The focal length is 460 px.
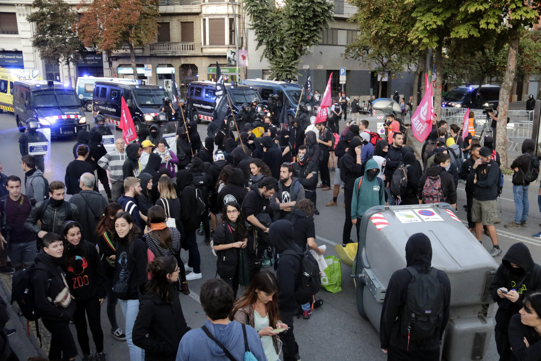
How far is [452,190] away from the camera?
7.18 meters

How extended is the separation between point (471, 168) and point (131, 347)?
6372mm

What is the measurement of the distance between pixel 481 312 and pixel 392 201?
413cm

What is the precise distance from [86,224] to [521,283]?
16.1 ft

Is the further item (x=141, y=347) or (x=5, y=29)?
(x=5, y=29)

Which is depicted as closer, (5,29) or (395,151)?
(395,151)

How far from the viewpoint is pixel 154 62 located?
43.2 metres

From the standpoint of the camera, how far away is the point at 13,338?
5.37 m

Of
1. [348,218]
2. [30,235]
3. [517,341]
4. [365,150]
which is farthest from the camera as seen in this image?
[365,150]

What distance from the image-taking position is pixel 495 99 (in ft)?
104

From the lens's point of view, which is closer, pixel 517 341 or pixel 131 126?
pixel 517 341

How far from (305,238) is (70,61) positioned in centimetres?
4442

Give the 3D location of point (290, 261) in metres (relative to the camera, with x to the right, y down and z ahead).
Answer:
(0.18, 0.76, 4.29)

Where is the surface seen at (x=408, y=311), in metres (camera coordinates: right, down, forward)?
(1.13, 1.07, 3.75)

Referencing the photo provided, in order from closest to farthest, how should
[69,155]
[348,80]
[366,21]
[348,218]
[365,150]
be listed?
[348,218] → [365,150] → [69,155] → [366,21] → [348,80]

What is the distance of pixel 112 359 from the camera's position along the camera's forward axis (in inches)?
193

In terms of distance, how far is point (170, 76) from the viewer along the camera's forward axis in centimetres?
4425

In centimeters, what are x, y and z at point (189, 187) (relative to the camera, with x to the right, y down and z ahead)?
(-117, 10, 656)

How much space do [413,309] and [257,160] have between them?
14.3 feet

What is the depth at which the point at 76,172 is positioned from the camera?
777cm

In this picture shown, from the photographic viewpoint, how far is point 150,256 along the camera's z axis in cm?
465

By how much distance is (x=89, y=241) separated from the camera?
5.92 m

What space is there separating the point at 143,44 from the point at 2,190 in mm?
35833
